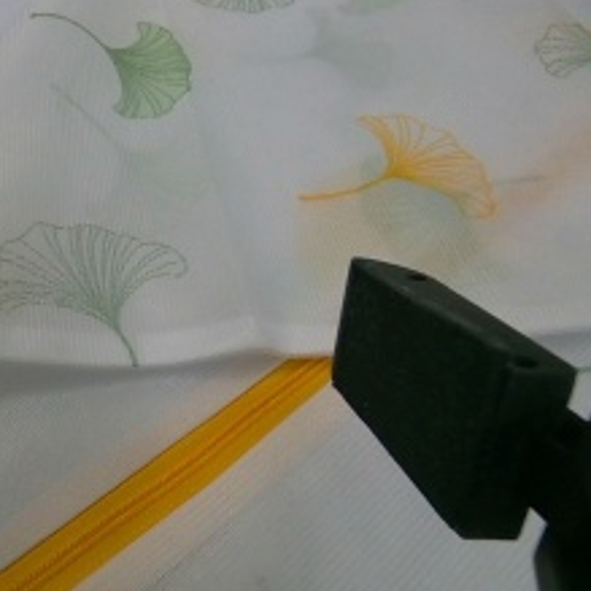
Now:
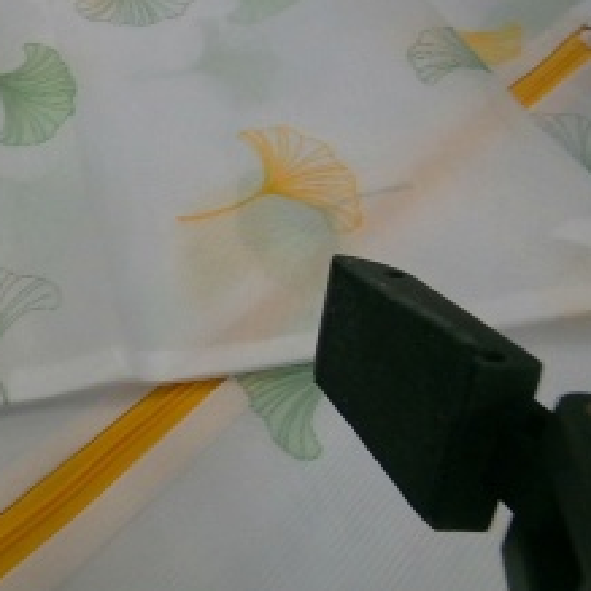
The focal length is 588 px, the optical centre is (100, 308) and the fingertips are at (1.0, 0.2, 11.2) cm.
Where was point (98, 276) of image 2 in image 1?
[223, 247]
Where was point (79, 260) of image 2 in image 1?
[203, 230]
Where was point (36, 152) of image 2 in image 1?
[154, 125]
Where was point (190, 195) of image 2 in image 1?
[311, 175]
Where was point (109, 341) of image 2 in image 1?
[237, 311]
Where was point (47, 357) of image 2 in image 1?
[174, 323]
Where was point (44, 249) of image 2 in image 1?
[167, 218]
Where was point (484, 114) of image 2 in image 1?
out of view
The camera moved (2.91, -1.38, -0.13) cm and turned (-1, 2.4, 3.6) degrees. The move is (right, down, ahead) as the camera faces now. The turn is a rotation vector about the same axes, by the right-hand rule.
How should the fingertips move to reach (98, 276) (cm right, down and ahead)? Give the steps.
Match in image 1: (223, 247)
Lens distortion: small
Without the rotation = (223, 247) rotated by (1, -2.4, -3.6) degrees = (193, 230)
Parallax in x = 193 - 98 = 95 px
Pixels from centre = 193 - 100 = 93 px
Depth = (focal length × move right - pixels from centre × move ahead) / parallax = (588 × 2.91 - 93 × (-0.13)) / 95 = (1711.08 - (-12.09)) / 95 = 1723.17 / 95 = 18.1 cm
Right of the camera = (x - centre x) × depth / focal length = (98 - 100) × 18.1 / 588 = -0.1 cm
Down from the camera = (y - centre y) × depth / focal length = (276 - 308) × 18.1 / 588 = -1.0 cm
Offset = (right, down, depth) - fingertips = (-0.1, -1.0, 18.1) - (1.0, 0.2, 11.2) = (-1.1, -1.2, 6.9) cm
Between the fingers? no
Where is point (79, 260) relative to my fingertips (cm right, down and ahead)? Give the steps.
Match in image 1: (203, 230)
Lens distortion: small
Without the rotation = (203, 230) rotated by (1, -2.4, -3.6) degrees = (173, 215)
Parallax in x = 173 - 79 = 94 px
Pixels from centre = 173 - 100 = 73 px
Depth = (focal length × move right - pixels from centre × move ahead) / parallax = (588 × 2.91 - 73 × (-0.13)) / 94 = (1711.08 - (-9.49)) / 94 = 1720.57 / 94 = 18.3 cm
Right of the camera = (x - centre x) × depth / focal length = (79 - 100) × 18.3 / 588 = -0.7 cm
Down from the camera = (y - centre y) × depth / focal length = (260 - 308) × 18.3 / 588 = -1.5 cm
Offset = (right, down, depth) - fingertips = (-0.7, -1.5, 18.3) - (1.0, 0.2, 11.2) = (-1.7, -1.7, 7.1) cm
Between the fingers? no
